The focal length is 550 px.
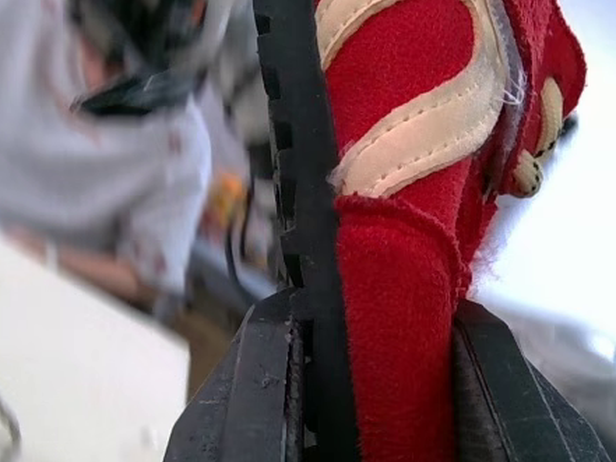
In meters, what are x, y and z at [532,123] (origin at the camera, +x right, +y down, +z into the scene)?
(0.041, -0.020, 0.102)

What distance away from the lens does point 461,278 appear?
0.278ft

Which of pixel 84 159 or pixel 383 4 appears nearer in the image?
pixel 383 4

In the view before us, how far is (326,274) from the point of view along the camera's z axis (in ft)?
0.265

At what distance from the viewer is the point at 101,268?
94.9 cm

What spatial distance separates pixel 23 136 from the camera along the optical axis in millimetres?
859

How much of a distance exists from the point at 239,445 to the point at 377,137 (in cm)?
5.0

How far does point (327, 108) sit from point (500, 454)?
0.193 feet

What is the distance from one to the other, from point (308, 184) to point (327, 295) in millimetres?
19

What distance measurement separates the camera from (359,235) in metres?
0.078

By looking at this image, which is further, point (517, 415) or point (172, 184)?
point (172, 184)

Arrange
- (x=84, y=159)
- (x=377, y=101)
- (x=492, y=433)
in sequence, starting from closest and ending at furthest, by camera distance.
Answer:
(x=492, y=433) < (x=377, y=101) < (x=84, y=159)

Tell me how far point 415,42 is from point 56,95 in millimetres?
892

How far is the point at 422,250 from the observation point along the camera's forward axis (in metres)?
0.076

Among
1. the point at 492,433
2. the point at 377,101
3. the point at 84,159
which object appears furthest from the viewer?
the point at 84,159

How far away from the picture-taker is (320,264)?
0.082m

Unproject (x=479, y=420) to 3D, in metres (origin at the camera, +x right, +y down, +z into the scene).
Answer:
(0.021, 0.023, 0.066)

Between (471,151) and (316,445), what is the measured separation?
51 mm

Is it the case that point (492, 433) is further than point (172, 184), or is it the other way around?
point (172, 184)

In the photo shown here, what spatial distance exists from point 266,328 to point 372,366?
0.63 inches

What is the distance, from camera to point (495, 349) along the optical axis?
0.075 metres

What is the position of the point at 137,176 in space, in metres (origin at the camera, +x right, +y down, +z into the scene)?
(-0.279, -0.090, 0.917)

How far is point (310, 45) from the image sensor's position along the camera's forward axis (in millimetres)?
99
